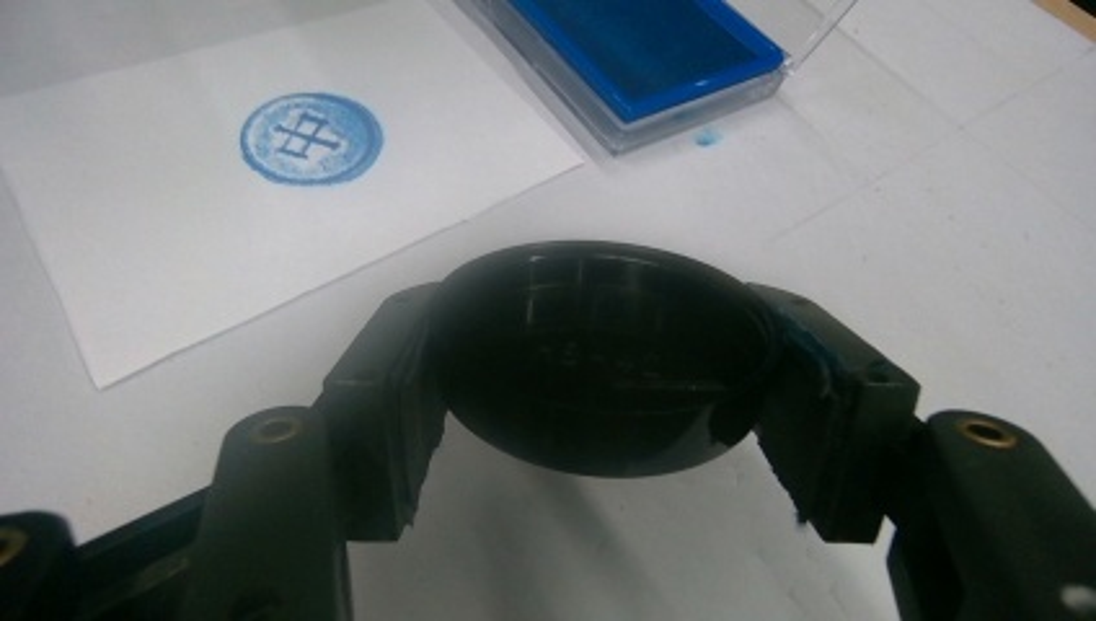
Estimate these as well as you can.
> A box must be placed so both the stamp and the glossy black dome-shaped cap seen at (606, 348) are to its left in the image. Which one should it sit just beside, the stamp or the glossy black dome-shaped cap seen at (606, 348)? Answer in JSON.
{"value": "the glossy black dome-shaped cap"}
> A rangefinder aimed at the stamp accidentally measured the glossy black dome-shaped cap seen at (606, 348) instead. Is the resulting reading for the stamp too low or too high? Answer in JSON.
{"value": "too low"}
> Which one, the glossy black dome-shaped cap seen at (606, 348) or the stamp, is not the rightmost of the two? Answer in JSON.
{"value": "the stamp"}
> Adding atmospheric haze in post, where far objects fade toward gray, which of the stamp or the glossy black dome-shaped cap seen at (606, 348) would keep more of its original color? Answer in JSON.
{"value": "the glossy black dome-shaped cap"}
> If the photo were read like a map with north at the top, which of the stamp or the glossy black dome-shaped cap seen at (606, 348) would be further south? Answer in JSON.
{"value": "the glossy black dome-shaped cap"}
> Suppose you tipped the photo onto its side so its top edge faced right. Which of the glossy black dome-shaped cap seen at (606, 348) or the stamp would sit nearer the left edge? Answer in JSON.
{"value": "the glossy black dome-shaped cap"}
